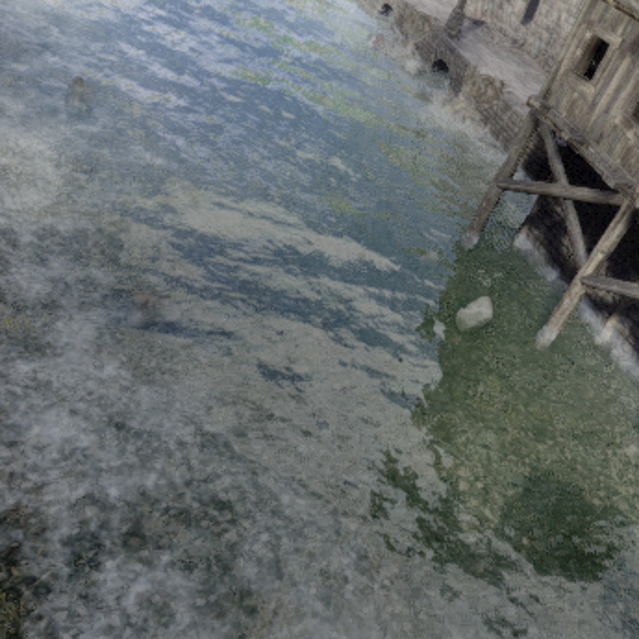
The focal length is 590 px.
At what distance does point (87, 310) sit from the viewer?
43.2ft

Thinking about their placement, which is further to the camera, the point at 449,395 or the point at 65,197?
the point at 65,197

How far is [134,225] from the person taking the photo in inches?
647

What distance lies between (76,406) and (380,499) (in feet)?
18.8

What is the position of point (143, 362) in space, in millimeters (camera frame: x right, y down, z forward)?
(-3461, 962, 12413)

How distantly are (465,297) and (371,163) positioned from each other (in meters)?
7.84

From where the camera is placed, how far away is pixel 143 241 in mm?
15767

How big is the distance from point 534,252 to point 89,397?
1477 cm

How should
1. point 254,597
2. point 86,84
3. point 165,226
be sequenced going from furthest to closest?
point 86,84 → point 165,226 → point 254,597

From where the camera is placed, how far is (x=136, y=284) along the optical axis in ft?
47.3

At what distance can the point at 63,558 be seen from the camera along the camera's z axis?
848cm

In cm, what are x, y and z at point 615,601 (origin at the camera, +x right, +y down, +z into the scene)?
(561, 531, 994)

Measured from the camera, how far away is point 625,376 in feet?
51.4

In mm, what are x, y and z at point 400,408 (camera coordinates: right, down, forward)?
(1870, 2058, 13136)

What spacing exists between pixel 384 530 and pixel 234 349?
17.6 ft

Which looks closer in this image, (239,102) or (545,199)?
(545,199)

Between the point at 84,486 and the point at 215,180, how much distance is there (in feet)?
39.3

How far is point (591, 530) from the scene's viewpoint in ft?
36.9

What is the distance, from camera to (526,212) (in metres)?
22.6

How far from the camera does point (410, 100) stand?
2901cm

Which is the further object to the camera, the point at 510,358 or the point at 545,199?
the point at 545,199

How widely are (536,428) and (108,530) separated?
9.48m

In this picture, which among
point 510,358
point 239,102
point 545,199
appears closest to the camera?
point 510,358
